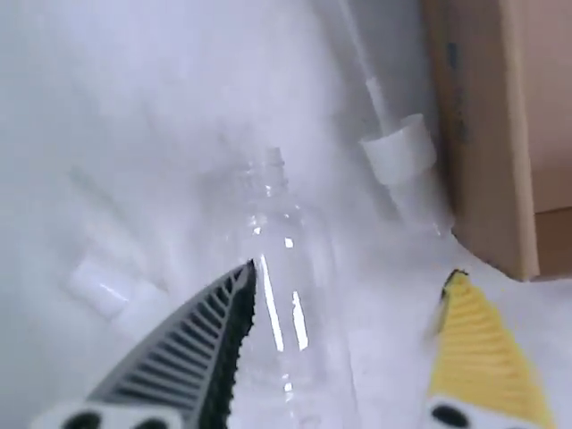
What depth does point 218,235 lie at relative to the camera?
0.153 m

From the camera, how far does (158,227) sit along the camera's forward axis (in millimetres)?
152

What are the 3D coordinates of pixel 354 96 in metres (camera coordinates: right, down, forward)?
(0.026, -0.039, 0.137)

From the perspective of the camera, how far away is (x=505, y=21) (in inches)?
3.35

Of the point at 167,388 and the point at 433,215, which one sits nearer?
the point at 167,388

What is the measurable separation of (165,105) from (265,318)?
0.294 ft

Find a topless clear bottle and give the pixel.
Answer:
[286, 295]

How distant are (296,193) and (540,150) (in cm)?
8.5

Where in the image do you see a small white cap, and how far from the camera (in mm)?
(97, 291), 160 mm

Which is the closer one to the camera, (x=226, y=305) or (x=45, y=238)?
(x=226, y=305)

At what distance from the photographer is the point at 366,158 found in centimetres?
14.1

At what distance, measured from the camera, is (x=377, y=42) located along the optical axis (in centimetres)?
13.2

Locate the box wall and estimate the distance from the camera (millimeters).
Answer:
(483, 135), 105 millimeters

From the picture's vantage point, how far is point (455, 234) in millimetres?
142

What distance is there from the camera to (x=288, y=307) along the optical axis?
16.1cm

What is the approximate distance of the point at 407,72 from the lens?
0.135 meters

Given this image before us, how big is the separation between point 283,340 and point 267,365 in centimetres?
1.4

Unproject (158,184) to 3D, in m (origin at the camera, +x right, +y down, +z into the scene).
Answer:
(-0.043, -0.009, 0.147)

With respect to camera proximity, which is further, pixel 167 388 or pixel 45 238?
pixel 45 238

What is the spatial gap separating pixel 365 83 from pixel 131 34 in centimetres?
7.8
